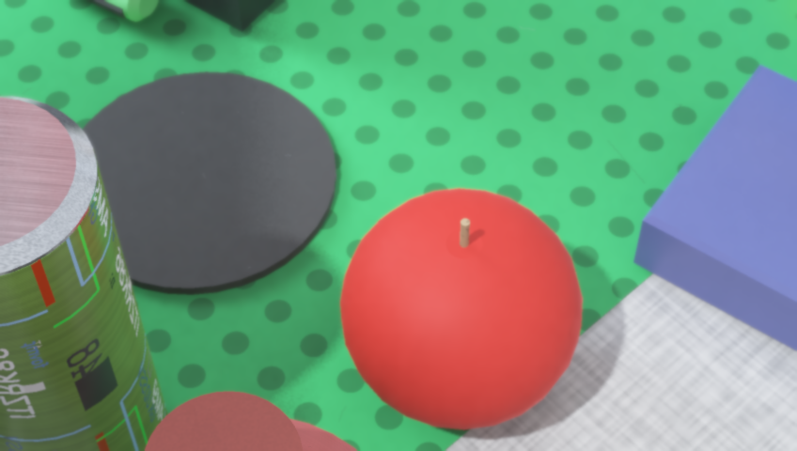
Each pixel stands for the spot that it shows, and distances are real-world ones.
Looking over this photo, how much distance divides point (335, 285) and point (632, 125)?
0.403 feet

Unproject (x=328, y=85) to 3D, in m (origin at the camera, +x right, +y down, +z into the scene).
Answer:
(-0.025, -0.050, 0.520)

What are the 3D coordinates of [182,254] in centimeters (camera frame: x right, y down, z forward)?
(-7.0, 0.9, 47.2)

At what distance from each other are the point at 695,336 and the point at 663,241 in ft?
0.106

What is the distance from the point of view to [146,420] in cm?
40.1

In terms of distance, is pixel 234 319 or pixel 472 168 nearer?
pixel 234 319

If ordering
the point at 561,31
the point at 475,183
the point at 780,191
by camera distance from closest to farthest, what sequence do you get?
the point at 780,191 < the point at 475,183 < the point at 561,31

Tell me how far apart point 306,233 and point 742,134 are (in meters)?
0.146

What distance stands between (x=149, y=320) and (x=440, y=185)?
0.108 metres

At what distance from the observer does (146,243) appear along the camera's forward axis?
0.475 metres

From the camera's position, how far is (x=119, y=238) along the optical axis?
476 millimetres

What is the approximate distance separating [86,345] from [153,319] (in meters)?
0.110

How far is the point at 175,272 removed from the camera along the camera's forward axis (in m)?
0.468

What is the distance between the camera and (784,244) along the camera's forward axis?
0.444 m

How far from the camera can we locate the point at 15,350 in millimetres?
340

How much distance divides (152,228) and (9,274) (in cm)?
16.2

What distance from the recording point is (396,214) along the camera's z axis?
41.5 centimetres

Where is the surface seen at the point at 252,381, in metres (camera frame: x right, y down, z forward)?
(-0.045, 0.048, 0.448)

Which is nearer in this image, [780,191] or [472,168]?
[780,191]

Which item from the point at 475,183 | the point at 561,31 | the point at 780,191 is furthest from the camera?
the point at 561,31

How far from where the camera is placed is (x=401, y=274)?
1.304 feet

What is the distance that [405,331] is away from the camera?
1.294 feet
